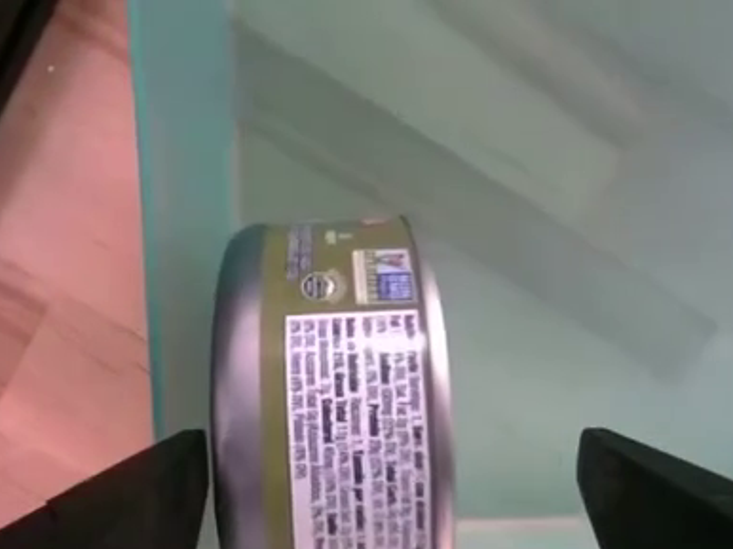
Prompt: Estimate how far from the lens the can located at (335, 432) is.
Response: 9.2 cm

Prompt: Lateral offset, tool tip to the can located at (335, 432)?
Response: 1.1 cm left

